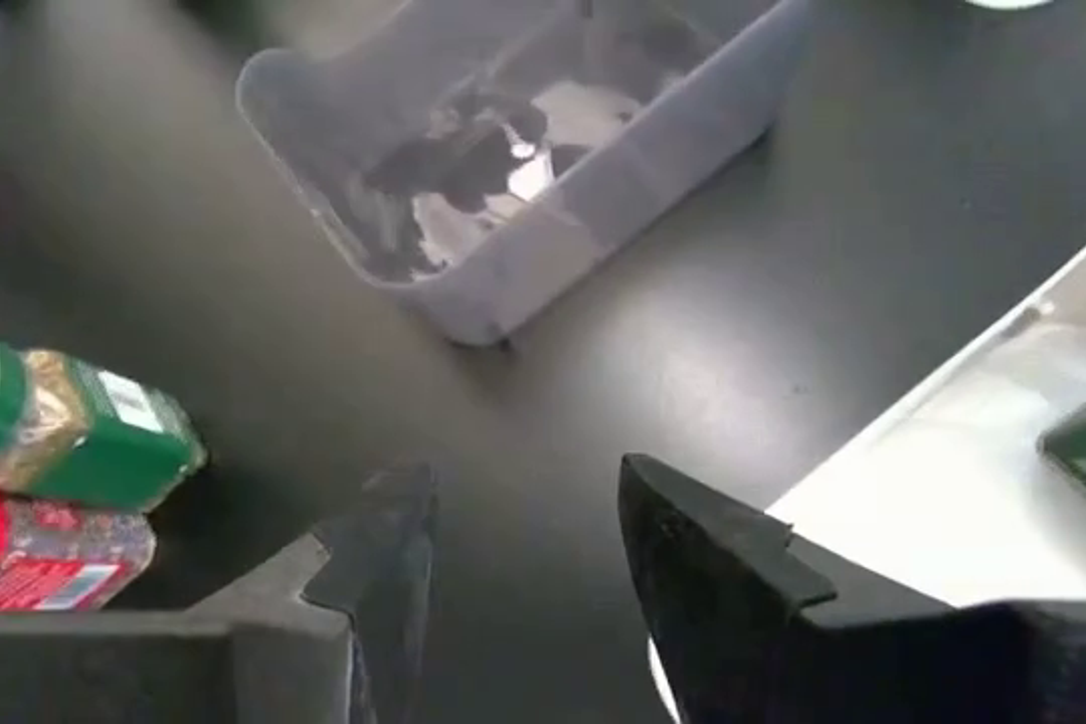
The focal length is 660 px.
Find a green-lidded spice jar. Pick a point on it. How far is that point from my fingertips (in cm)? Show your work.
Where the fingertips would meet: at (530, 482), depth ≈ 10.9 cm
Green-lidded spice jar: at (67, 433), depth ≈ 23.1 cm
Ahead = object depth − fingertip depth = 23.1 − 10.9 = 12.2 cm
Right of the fingertips ≈ -15.2 cm
Down from the fingertips ≈ 0.4 cm
Straight-line distance = √(ahead² + right² + down²) = √(12.2² + (-15.2)² + 0.4²) = 19.5 cm
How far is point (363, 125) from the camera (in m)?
0.318
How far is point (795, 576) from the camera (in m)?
0.065
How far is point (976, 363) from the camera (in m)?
0.233
